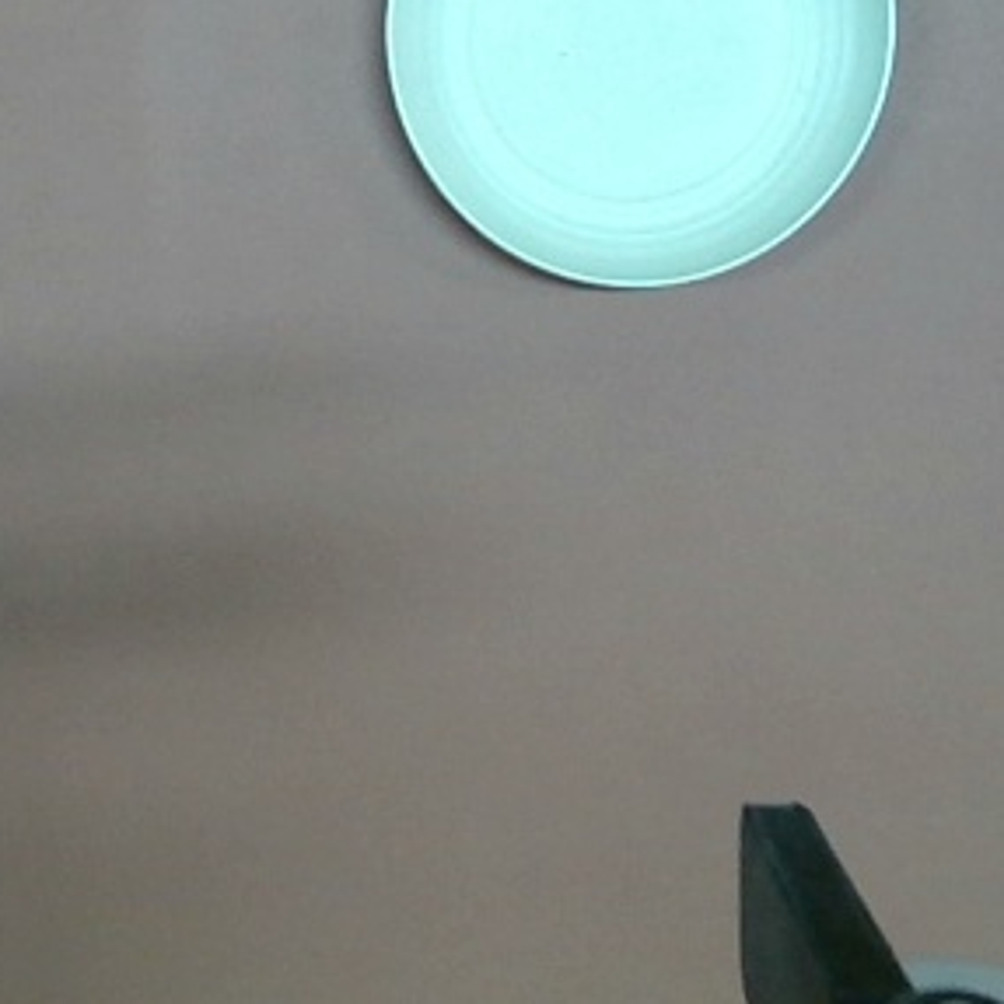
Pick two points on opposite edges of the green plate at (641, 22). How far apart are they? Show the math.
True size ≈ 23.2 cm
Opposite edges: (383, 27), (897, 27)
Size in pixels = 897 - 383 = 514 px
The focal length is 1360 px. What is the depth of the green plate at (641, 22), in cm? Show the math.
Distance from the camera = focal length · true size / size in pixels = 1360 · 23.2 / 514 = 61.4 cm
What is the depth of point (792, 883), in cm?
12.8
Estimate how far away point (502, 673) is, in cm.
65.8
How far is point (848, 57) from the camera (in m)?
0.61
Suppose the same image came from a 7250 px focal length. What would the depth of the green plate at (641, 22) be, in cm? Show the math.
Distance from the camera = focal length · true size / size in pixels = 7250 · 23.2 / 514 = 327.2 cm
